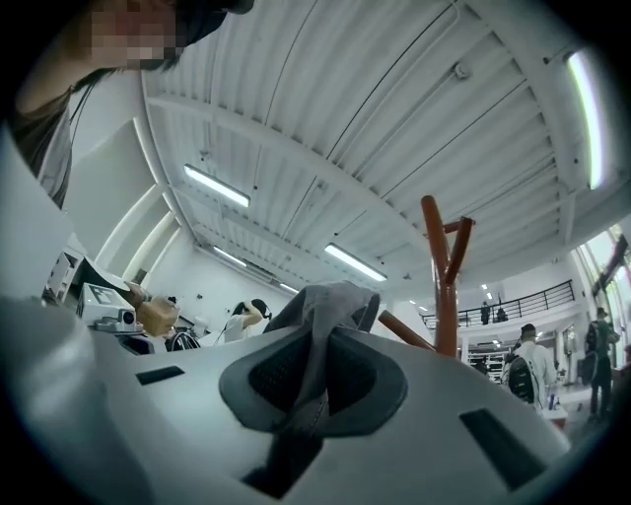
Of pixel (202,226) and pixel (347,157), the one in front from the camera's view is pixel (347,157).
Pixel (193,293) has a depth from the camera of 4.22m.
The direct distance between pixel (405,271) and pixel (347,157) works out to 2.28m.
Ranking pixel (261,220) and pixel (356,183) by depth, the farther comes out as pixel (261,220).
Along the camera's viewing axis, pixel (405,271) is 2.56m out.
